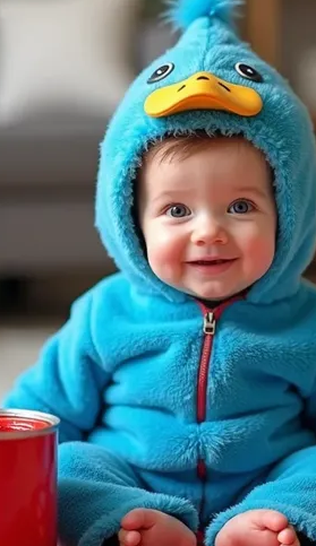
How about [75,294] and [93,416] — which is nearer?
[93,416]

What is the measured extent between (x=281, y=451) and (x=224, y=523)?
11 centimetres

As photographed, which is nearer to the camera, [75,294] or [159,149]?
[159,149]

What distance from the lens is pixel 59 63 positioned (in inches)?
131

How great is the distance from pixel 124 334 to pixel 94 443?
12 centimetres

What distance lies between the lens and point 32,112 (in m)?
3.25

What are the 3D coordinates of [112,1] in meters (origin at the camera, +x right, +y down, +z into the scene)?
(-0.11, -0.67, 3.45)

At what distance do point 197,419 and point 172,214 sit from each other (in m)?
0.19

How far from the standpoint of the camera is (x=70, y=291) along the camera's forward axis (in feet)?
12.2

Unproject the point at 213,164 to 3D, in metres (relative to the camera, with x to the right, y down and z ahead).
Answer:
(0.05, -0.10, 1.28)

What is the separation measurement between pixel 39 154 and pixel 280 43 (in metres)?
1.77

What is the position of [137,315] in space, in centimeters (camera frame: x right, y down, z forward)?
(-2, 4, 137)

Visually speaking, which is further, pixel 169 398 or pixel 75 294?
pixel 75 294

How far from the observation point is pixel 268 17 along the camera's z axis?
417cm

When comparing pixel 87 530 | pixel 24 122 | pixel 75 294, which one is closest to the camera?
pixel 87 530

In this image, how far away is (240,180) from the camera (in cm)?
128

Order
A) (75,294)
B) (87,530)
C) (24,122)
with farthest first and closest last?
1. (75,294)
2. (24,122)
3. (87,530)

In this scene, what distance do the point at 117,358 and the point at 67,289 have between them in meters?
2.42

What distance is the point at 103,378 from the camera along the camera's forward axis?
1374mm

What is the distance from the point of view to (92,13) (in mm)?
3431

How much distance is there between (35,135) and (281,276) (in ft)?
5.32

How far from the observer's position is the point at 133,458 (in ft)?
4.40

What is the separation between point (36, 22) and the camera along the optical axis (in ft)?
11.3
